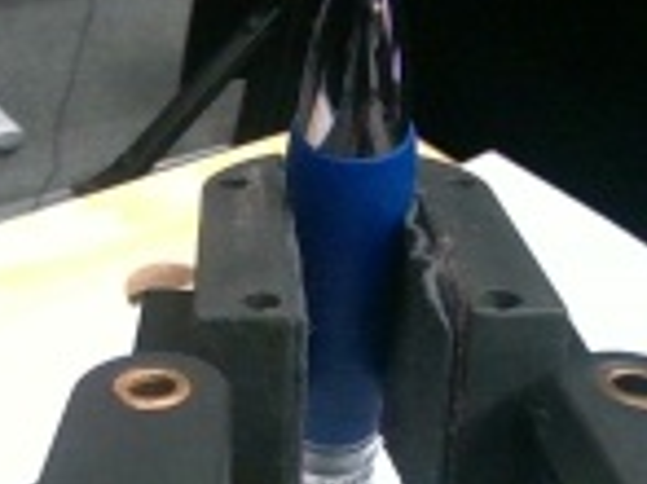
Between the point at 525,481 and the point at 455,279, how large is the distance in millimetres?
17

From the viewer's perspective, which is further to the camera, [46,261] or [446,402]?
[46,261]

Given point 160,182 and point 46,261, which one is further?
point 160,182

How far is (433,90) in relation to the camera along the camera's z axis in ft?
4.686

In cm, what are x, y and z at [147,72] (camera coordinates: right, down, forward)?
(-35.2, -33.7, 187.3)

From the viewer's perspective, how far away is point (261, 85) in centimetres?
158.8

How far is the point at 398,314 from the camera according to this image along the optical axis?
9.6cm

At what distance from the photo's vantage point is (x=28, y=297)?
425mm

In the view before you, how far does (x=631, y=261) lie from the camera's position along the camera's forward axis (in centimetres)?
54.5

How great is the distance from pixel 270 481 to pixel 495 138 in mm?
1329

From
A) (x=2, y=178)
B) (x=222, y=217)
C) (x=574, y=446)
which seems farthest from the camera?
(x=2, y=178)

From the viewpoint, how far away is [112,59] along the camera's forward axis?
188.2 cm

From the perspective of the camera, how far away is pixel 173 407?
0.068 m

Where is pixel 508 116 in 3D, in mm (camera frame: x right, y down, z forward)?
(253, -175, 1348)

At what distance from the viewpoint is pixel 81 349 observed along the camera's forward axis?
382mm

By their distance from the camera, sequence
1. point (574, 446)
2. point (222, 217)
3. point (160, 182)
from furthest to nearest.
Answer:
1. point (160, 182)
2. point (222, 217)
3. point (574, 446)

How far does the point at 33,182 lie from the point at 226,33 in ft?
1.306

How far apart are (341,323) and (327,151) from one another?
0.060 ft

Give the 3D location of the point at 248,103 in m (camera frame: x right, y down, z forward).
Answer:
(-0.130, -0.237, 1.620)

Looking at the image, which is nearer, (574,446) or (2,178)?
(574,446)

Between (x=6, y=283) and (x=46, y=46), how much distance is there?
1.541m

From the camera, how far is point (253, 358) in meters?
0.075

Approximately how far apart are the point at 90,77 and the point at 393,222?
70.85 inches
